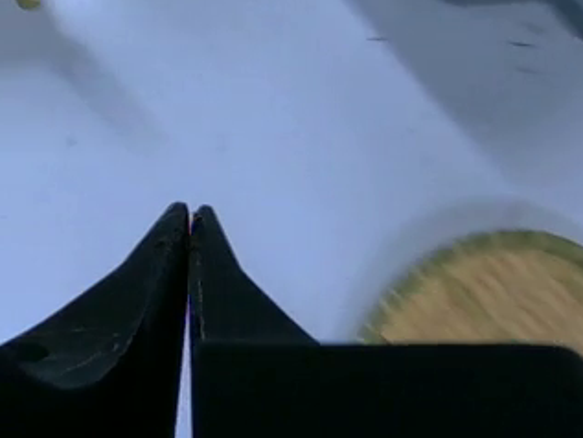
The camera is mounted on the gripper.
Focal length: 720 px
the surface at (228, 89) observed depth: 34.5 cm
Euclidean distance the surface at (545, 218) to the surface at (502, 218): 2.5 cm
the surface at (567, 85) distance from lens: 39.3 cm
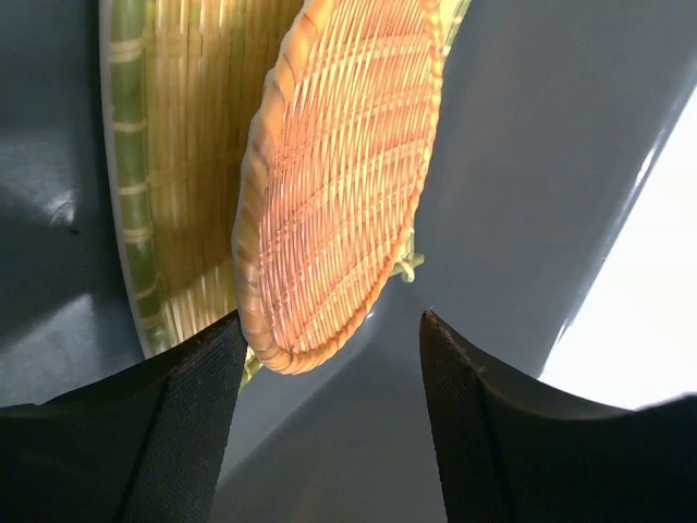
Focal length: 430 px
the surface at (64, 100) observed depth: 9.9 cm
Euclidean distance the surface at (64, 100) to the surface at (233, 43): 5.0 cm
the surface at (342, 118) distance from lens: 17.9 cm
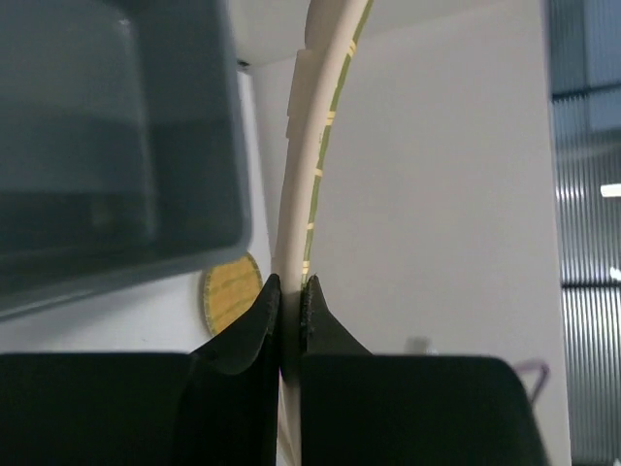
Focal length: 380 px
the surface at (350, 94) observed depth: 75.4 cm
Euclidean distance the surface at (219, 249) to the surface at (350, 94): 47.4 cm
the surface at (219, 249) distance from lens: 43.2 cm
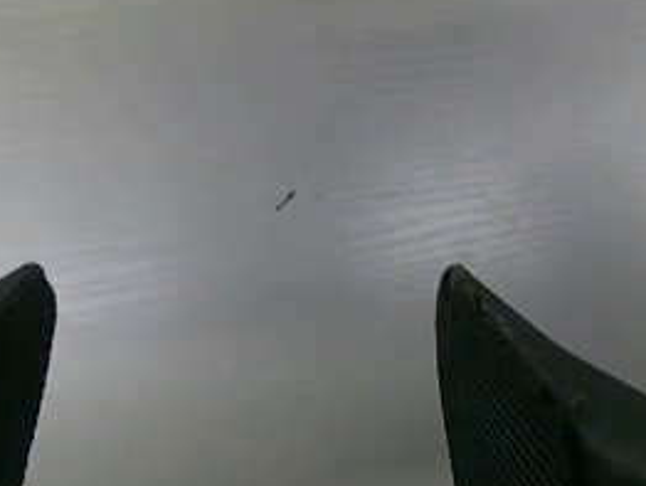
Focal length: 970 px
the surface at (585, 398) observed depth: 9.5 cm
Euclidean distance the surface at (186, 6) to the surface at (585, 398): 17.3 cm
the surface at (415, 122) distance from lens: 26.3 cm
